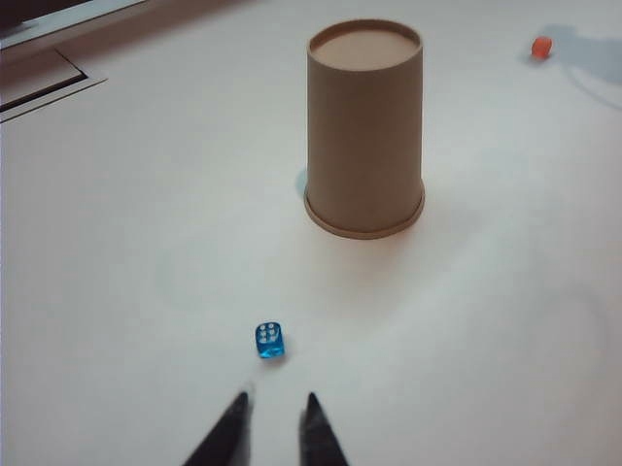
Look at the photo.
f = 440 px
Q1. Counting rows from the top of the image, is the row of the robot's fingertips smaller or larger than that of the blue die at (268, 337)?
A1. Larger.

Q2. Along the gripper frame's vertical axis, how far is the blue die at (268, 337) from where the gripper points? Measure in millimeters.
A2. 55 millimeters down.

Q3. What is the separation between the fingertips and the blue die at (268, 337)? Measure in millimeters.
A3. 101 millimeters.

